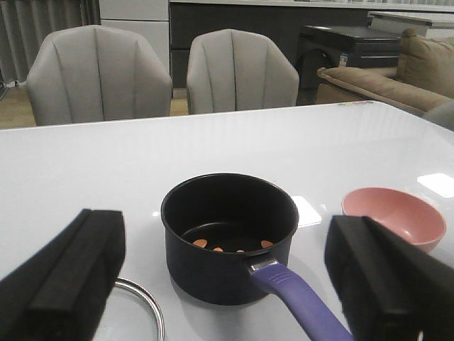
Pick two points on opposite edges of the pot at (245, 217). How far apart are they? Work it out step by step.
Real span ≈ 14.2 cm
Edges: (246, 302), (285, 193)
Span in the image = sqrt((285 - 246)^2 + (302 - 193)^2) = 116 px
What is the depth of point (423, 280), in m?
0.07
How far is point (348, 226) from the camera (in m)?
0.10
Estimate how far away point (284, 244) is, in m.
0.38
